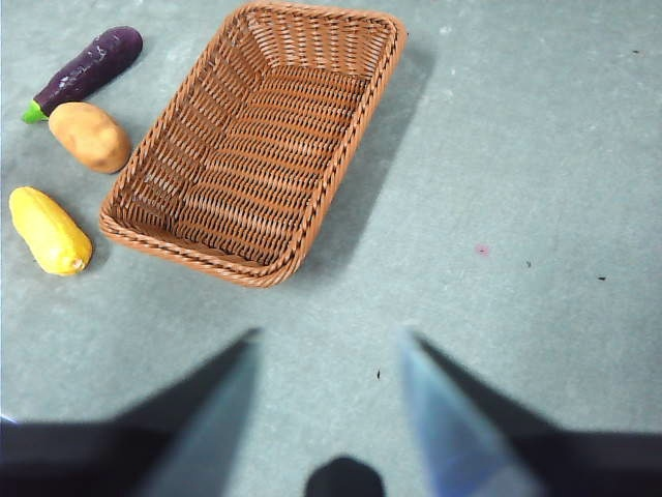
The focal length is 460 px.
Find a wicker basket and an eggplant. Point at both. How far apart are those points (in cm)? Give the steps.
Wicker basket: at (226, 188), depth ~ 44.5 cm
Eggplant: at (114, 51), depth ~ 54.0 cm
Offset across the image ~ 22.7 cm
Depth offset = 54.0 - 44.5 = 9.5 cm
Total distance = sqrt(offset across the image**2 + depth offset**2) = sqrt(22.7**2 + 9.5**2) = 24.6 cm
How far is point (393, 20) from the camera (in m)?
0.429
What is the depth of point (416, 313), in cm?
37.2
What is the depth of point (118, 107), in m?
0.542
